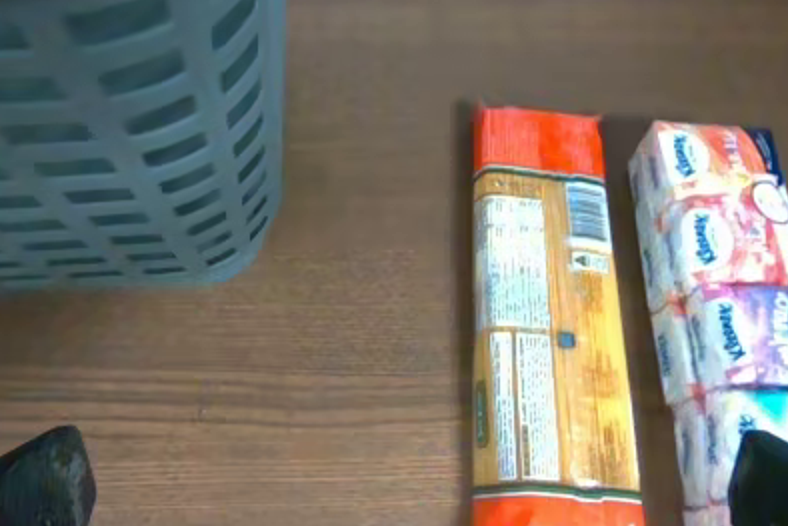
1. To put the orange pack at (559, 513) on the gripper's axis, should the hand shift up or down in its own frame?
down
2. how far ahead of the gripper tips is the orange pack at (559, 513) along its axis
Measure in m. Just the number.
0.147
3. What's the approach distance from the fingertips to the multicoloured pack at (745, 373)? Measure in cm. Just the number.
18.6
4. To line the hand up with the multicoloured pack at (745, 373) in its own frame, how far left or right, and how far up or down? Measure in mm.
161 right, 125 down
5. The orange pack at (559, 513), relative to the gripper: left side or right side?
right
